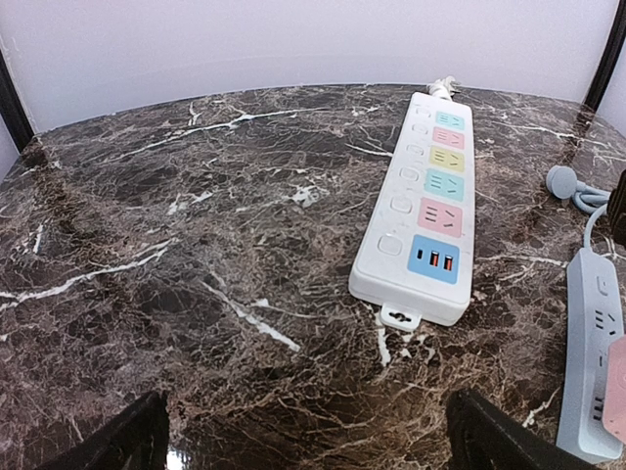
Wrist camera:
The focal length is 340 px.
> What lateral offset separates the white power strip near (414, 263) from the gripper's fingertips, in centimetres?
right by 6.7cm
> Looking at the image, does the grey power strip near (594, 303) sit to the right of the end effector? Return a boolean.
true
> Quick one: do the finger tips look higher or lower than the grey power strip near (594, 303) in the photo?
lower
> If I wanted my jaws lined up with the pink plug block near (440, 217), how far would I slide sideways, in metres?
right by 0.097m
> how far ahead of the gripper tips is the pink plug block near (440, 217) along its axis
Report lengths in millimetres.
roughly 158mm
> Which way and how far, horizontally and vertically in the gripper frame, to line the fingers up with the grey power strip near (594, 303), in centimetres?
right by 21.4cm / down by 3.3cm
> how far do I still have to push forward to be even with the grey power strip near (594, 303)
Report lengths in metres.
roughly 0.086m
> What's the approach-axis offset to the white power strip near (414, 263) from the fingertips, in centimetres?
roughly 12.0cm
